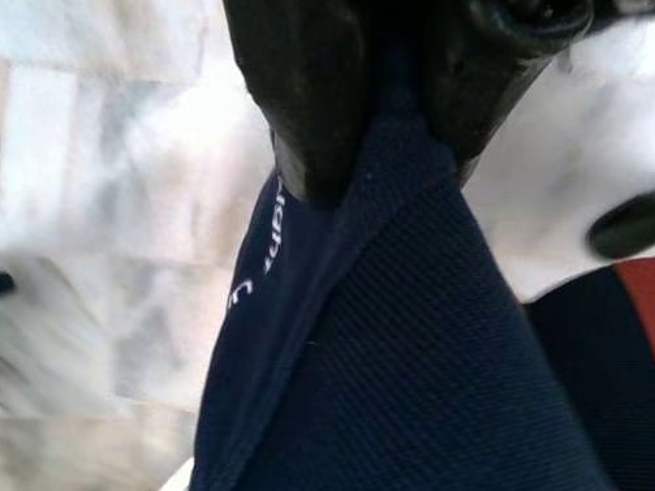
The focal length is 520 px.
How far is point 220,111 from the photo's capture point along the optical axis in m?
0.717

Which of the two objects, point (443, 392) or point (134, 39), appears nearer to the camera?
point (443, 392)

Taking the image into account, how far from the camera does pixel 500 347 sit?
6.7cm

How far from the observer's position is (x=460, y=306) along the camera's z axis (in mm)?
67

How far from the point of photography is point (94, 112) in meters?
0.747

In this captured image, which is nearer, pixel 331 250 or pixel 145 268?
pixel 331 250

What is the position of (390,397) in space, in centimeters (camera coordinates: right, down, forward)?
(0.8, 2.0, 6.7)

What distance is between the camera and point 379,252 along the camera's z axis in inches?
2.66

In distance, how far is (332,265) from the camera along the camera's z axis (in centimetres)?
7.0

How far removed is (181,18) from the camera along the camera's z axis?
694 mm

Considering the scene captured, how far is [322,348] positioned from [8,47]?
86.8 cm

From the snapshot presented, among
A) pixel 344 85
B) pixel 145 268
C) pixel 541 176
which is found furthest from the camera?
pixel 145 268

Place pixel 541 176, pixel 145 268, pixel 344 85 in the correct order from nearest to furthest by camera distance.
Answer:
1. pixel 344 85
2. pixel 541 176
3. pixel 145 268

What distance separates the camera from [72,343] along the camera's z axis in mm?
870

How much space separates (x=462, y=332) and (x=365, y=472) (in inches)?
0.86

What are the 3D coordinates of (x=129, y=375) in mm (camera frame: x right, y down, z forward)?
(-332, 218, 867)

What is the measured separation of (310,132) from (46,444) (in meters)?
1.061

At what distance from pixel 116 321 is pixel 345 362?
0.854 meters

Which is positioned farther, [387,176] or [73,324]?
[73,324]

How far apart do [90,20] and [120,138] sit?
0.164 metres

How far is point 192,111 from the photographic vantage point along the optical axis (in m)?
0.722

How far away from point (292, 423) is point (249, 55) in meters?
0.050

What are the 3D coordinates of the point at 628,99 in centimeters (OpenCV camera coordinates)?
(35.8, -17.4, 60.6)
